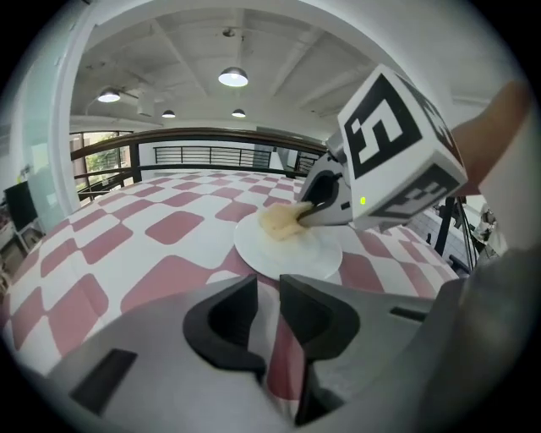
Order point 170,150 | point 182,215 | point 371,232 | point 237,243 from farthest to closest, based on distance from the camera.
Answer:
point 170,150, point 371,232, point 182,215, point 237,243

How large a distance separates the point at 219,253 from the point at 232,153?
22.153 feet

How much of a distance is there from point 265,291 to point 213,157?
7.001 m

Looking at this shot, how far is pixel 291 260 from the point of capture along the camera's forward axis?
0.148m

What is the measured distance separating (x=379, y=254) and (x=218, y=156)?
22.800 ft

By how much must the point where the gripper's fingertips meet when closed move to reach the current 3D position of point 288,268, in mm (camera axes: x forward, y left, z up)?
(28, -15, -9)

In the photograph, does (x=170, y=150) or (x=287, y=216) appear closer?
(x=287, y=216)

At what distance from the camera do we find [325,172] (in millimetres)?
150

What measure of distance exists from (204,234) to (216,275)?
0.073 meters

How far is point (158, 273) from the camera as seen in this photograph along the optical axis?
0.334ft

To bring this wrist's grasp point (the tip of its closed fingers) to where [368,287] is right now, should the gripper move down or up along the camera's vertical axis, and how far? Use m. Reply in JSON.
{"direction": "down", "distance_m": 0.037}

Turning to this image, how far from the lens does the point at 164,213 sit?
20.0cm

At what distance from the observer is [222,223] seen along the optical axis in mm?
203

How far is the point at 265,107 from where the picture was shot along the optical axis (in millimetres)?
4813

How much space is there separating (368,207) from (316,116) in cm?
736.9

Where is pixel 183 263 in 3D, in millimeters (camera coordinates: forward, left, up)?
(122, 95, -55)

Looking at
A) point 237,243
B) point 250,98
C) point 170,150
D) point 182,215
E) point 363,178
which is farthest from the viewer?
point 170,150

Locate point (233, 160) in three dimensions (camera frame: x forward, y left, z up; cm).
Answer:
(612.0, 178.9, 275.5)

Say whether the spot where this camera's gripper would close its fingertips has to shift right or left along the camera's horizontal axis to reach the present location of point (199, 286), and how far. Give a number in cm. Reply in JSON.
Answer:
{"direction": "left", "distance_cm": 7.5}

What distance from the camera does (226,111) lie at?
469.4 centimetres

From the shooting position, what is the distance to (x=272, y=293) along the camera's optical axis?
4.27 inches

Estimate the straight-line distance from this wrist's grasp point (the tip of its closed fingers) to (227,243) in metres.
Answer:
0.084

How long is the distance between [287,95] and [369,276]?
6.584m

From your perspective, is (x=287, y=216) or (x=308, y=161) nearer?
(x=287, y=216)

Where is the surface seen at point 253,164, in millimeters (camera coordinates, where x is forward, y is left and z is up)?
(6448, 822, 2619)

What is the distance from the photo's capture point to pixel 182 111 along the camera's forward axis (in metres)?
4.210

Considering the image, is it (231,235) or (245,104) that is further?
(245,104)
